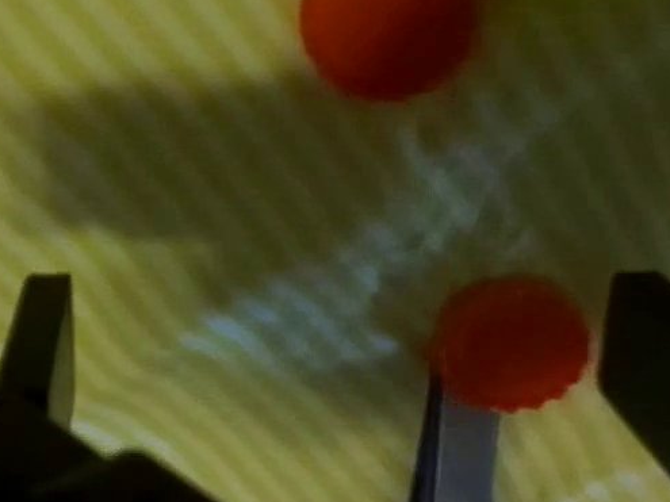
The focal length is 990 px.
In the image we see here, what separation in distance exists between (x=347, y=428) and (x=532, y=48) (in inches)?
3.89

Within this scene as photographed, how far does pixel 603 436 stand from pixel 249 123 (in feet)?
0.351

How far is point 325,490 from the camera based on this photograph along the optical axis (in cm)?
24.8

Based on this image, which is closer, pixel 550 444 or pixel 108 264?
pixel 108 264

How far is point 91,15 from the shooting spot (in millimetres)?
183

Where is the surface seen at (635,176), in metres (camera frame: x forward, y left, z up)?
(0.201, -0.056, 0.015)

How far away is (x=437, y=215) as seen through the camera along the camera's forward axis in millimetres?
206

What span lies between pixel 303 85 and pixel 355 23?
17 millimetres

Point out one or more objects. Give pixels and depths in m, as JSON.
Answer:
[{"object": "round red disc", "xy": [512, 344], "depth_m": 0.217}]

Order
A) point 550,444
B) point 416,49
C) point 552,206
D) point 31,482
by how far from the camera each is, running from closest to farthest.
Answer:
point 31,482 → point 416,49 → point 552,206 → point 550,444

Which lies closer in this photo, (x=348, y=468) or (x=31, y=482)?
(x=31, y=482)

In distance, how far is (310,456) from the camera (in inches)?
9.56

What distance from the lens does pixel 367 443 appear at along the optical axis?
24.0cm

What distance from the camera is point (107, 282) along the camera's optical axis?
21.6cm

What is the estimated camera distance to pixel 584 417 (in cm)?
23.4

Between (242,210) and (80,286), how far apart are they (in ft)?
0.139

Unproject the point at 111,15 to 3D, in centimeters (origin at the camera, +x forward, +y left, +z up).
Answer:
(18.3, 4.2, 4.5)

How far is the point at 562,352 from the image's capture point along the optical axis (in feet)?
0.714
